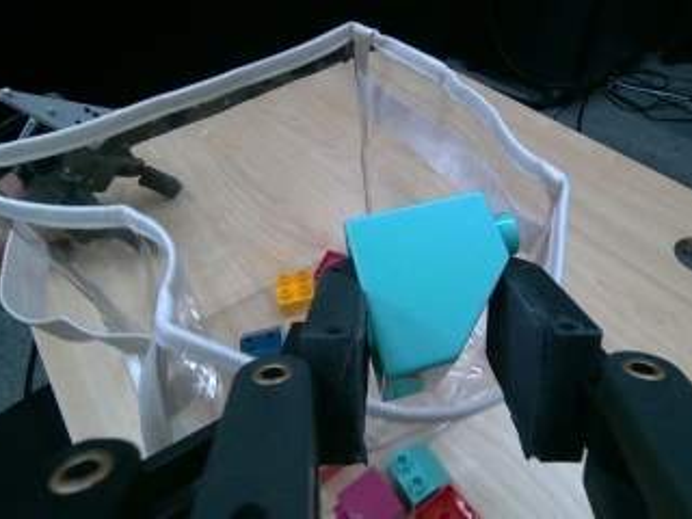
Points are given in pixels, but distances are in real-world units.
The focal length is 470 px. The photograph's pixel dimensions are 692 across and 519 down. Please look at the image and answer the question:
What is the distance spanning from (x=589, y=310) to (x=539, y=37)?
1581mm

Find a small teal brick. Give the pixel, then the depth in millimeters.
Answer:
[414, 472], 288 millimeters

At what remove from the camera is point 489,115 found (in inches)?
9.40

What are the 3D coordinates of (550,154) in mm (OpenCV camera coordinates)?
(240, -123, 531)

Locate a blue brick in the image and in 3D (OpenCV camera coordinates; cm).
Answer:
(260, 340), at (-6.4, 6.2, 36.5)

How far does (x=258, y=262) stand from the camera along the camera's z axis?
42.0cm

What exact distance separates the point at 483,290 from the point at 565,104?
1986 millimetres

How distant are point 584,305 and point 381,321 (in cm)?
35.9

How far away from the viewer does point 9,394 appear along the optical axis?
1.169m

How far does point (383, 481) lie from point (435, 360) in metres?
0.229

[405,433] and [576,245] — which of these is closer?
[405,433]

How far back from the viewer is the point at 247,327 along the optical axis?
409 mm

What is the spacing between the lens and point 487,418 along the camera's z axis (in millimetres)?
334

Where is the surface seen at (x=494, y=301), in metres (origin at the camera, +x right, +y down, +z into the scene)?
(0.032, 0.009, 0.098)

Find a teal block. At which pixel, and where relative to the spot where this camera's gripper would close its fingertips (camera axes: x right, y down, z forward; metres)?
(427, 282), offset (-0.003, -0.004, -0.017)

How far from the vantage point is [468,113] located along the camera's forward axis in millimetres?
260

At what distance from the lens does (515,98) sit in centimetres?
181.3

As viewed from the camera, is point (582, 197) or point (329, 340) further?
point (582, 197)

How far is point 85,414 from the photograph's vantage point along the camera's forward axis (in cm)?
37.2

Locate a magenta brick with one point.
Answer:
(373, 502)

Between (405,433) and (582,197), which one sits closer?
(405,433)

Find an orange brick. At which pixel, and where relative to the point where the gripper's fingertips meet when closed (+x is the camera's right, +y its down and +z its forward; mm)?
(295, 290), offset (-62, 18, 298)
